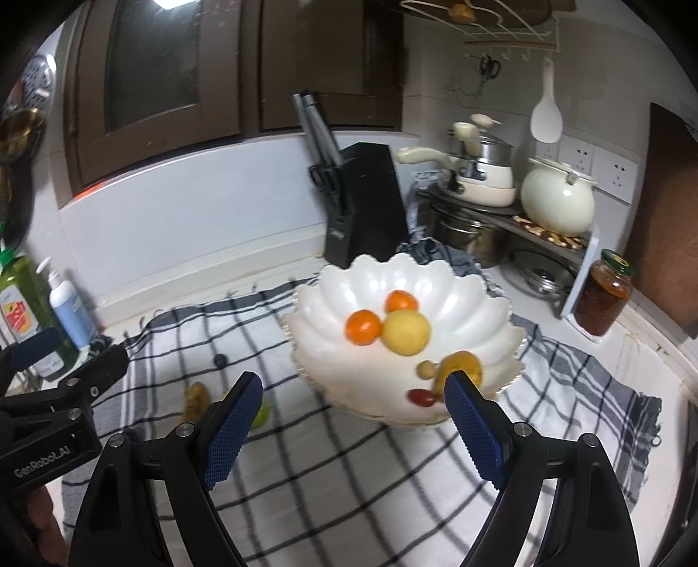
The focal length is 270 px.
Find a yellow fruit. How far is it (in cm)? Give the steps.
Location: (405, 335)
Edges: (382, 330), (430, 335)
Size in pixels = sqrt((430 - 382)^2 + (335 - 330)^2) = 48 px
Real size: about 5.7 cm
Depth = focal length * real size / size in pixels = 270 * 5.7 / 48 = 32.1 cm
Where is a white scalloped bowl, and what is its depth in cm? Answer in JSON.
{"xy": [369, 380], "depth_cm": 30.1}
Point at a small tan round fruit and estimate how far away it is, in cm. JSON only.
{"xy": [425, 369], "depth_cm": 29.2}
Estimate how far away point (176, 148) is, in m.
0.338
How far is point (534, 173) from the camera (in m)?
0.375
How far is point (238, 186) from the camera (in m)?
0.415
